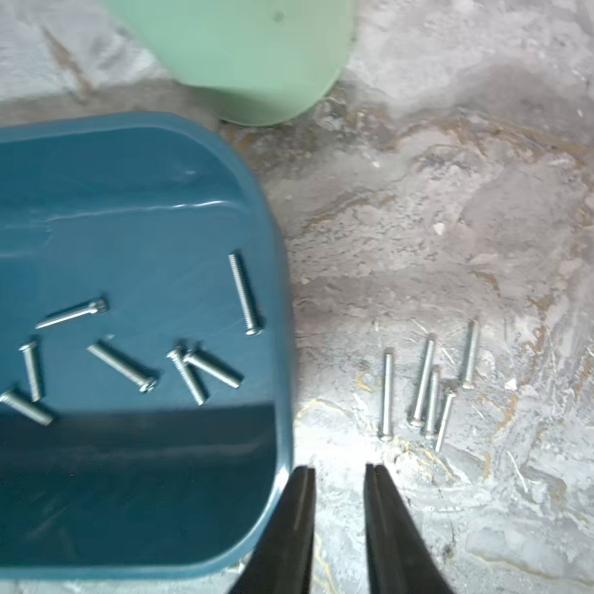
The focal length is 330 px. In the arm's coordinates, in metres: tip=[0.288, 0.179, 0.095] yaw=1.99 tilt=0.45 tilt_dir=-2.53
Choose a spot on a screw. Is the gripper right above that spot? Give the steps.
Screw: pixel (145, 382)
Going straight down, the gripper lands at: (360, 388)
Offset right in the picture ≈ -0.125 m
Offset up in the picture ≈ 0.000 m
Picture right, in the arm's axes = (cos(yaw), sin(yaw)) = (cos(1.99), sin(1.99)) = (-0.407, 0.913)
Picture up, in the arm's axes = (-sin(yaw), cos(yaw)) = (-0.913, -0.407)
Move = offset right * picture right + offset up * picture up = -0.125 * (-0.407, 0.913) + 0.000 * (-0.913, -0.407) = (0.051, -0.114) m
Goal = tip + move = (0.288, 0.179) + (0.051, -0.114) = (0.339, 0.065) m
Length of the move = sqrt(0.051^2 + (-0.114)^2) = 0.125 m
Lined up (within 0.02 m)? 0.125 >= 0.02, so no
